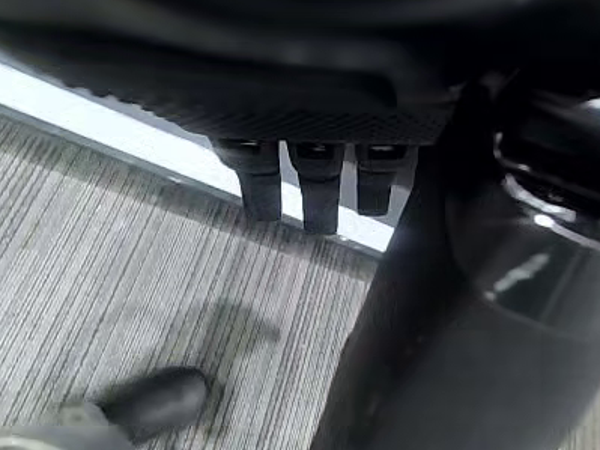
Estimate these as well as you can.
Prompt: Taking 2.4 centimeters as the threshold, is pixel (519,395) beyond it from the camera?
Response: Yes

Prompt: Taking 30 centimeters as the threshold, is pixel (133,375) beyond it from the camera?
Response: Yes

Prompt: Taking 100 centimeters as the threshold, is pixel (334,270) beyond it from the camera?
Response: No

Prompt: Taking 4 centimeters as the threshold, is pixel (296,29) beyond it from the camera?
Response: Yes

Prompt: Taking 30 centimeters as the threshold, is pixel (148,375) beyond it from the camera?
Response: Yes

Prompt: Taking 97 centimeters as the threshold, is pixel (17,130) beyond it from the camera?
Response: No

